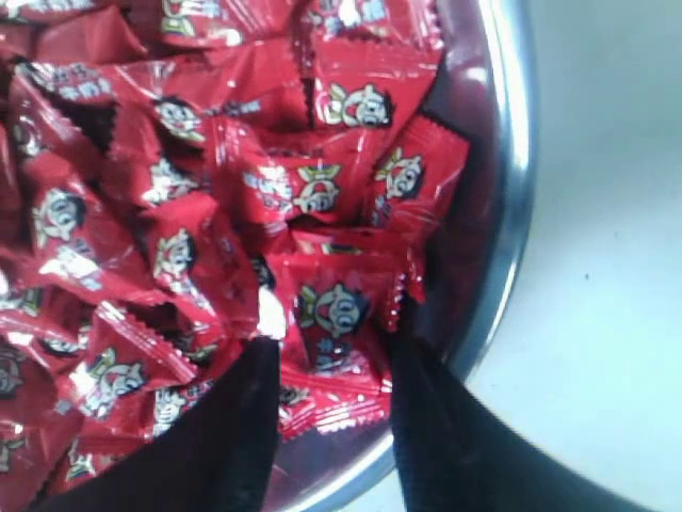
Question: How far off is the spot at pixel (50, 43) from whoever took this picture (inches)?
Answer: Around 4.8 inches.

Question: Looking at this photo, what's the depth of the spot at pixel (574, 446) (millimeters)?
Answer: Around 190 millimeters.

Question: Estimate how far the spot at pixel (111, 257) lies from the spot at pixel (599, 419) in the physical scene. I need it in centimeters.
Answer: Around 16.7 centimeters.

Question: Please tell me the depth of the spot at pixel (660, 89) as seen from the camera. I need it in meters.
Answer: Around 0.142 meters.

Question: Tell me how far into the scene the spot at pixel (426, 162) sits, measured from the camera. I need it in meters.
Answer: Around 0.128 meters.

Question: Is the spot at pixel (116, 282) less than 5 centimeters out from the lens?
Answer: No.

